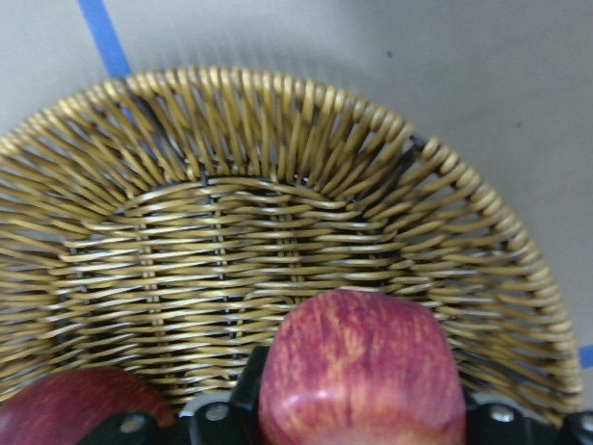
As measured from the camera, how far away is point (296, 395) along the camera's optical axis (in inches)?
4.32

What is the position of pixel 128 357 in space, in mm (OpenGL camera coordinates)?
(-79, -63, -211)

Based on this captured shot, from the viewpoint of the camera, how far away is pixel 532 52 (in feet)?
0.54

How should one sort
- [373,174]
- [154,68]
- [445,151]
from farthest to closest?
[154,68]
[373,174]
[445,151]

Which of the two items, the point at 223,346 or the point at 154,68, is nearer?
the point at 154,68

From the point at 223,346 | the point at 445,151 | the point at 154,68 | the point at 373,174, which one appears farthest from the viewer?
the point at 223,346

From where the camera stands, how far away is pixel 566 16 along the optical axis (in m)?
0.16

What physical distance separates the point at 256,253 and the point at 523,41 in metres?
0.13

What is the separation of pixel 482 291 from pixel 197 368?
0.13 meters

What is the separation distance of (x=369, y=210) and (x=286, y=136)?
0.152ft

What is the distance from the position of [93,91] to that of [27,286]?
0.336 feet

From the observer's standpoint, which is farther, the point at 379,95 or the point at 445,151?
the point at 379,95

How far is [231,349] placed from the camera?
0.20 meters

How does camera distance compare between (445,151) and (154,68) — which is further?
(154,68)

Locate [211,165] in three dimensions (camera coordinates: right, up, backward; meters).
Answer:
(-0.035, 0.023, -0.185)

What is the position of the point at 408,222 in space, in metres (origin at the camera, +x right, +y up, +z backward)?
(0.044, 0.000, -0.175)

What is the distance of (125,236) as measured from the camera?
0.20 metres

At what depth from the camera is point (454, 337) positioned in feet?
0.63

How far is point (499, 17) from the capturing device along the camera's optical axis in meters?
0.16

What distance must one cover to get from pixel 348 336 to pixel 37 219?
14.5cm

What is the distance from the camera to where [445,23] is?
0.17m

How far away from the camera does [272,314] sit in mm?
202

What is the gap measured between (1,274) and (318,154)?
0.14 m
